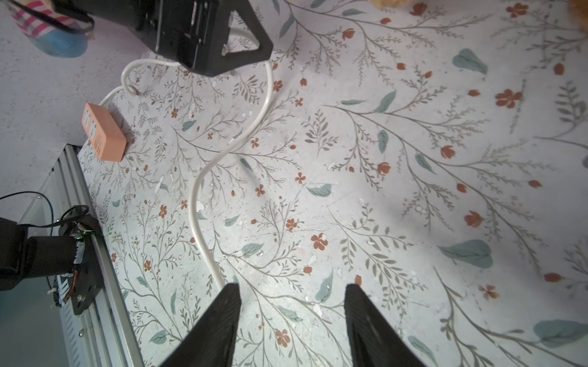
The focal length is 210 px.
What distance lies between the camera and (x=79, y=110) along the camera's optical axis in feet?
1.722

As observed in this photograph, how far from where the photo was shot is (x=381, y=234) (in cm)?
19.2

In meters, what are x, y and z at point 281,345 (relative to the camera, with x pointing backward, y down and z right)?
(-0.207, 0.156, -0.010)

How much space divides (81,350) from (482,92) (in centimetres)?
62.4

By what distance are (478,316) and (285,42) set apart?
349 millimetres

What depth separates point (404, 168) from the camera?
7.71 inches

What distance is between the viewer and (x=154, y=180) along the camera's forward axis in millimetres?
352

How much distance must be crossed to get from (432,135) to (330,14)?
0.660 feet

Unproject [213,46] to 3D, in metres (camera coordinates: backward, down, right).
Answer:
(-0.156, -0.094, -0.059)

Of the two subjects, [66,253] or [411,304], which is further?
[66,253]

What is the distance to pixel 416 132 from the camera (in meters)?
0.199

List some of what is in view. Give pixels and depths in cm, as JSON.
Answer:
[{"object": "orange power strip", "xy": [103, 131], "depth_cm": 39.1}]

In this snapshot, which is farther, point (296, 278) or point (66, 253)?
point (66, 253)

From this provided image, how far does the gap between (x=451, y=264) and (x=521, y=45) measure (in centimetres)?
18.8

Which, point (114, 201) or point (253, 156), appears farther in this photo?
point (114, 201)

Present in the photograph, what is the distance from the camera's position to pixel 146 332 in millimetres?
285

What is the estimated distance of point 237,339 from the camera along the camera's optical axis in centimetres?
22.8

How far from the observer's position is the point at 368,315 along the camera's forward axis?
7.3cm
